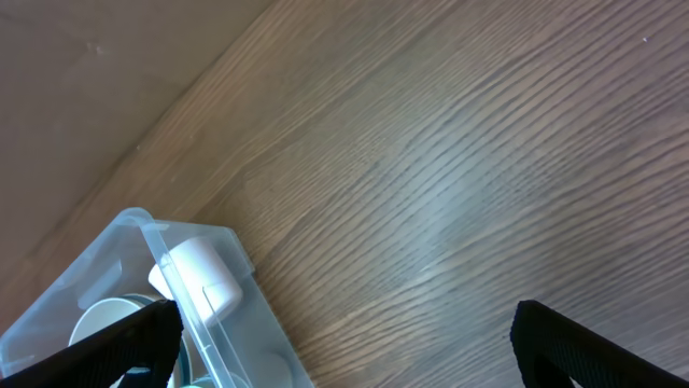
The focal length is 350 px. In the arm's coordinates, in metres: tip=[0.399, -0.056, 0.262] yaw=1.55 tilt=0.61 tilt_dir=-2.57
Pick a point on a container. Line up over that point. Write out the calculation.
Container: at (130, 233)
Spot straight below the gripper: (442, 244)
Offset right in the picture ~ -0.293 m
Offset up in the picture ~ 0.010 m
Picture right, in the arm's axes = (cos(yaw), sin(yaw)) = (cos(1.55), sin(1.55)) = (0.021, 1.000)
Picture up, in the arm's axes = (-sin(yaw), cos(yaw)) = (-1.000, 0.021)
Move = offset right * picture right + offset up * picture up = -0.293 * (0.021, 1.000) + 0.010 * (-1.000, 0.021) = (-0.016, -0.293) m
Target = tip + move = (0.399, -0.056) + (-0.016, -0.293) = (0.383, -0.349) m
Distance to move = sqrt((-0.016)**2 + (-0.293)**2) = 0.293 m
Lined up already (within 0.02 m)? 0.293 >= 0.02, so no
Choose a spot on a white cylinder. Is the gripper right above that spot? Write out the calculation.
White cylinder: at (199, 274)
Spot straight below the gripper: (442, 244)
Offset right in the picture ~ -0.240 m
Offset up in the picture ~ -0.034 m
Picture right, in the arm's axes = (cos(yaw), sin(yaw)) = (cos(1.55), sin(1.55)) = (0.021, 1.000)
Picture up, in the arm's axes = (-sin(yaw), cos(yaw)) = (-1.000, 0.021)
Move = offset right * picture right + offset up * picture up = -0.240 * (0.021, 1.000) + (-0.034) * (-1.000, 0.021) = (0.029, -0.241) m
Target = tip + move = (0.399, -0.056) + (0.029, -0.241) = (0.428, -0.297) m
Distance to move = sqrt(0.029**2 + (-0.241)**2) = 0.243 m
Lined up (within 0.02 m)? 0.243 >= 0.02, so no
